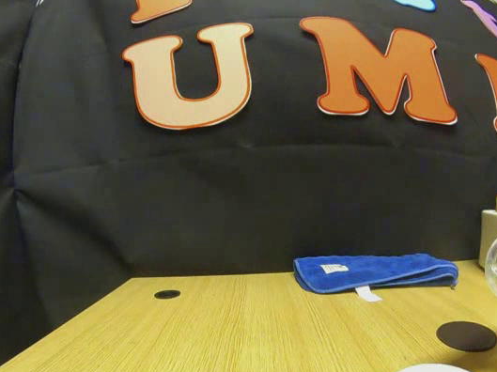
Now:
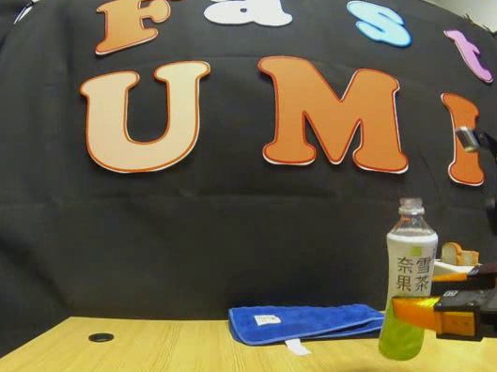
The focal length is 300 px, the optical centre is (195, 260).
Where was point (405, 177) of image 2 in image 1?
[455, 128]
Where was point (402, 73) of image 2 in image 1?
[435, 34]
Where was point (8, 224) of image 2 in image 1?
[63, 190]
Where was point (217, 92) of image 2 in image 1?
[263, 50]
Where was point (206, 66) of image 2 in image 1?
[248, 26]
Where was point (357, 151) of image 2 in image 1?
[408, 103]
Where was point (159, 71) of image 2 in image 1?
[201, 34]
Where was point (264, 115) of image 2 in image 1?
[313, 69]
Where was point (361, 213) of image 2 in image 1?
[419, 162]
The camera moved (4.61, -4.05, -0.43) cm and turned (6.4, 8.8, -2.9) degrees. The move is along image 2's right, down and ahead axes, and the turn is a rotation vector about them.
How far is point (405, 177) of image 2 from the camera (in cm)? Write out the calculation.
Same point in image 1: (455, 128)
Lens distortion: too large to triangulate
Depth by eye ≈ 54.7 cm
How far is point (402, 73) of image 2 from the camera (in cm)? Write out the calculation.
Same point in image 1: (435, 34)
Lens distortion: too large to triangulate
Depth by eye ≈ 48.8 cm
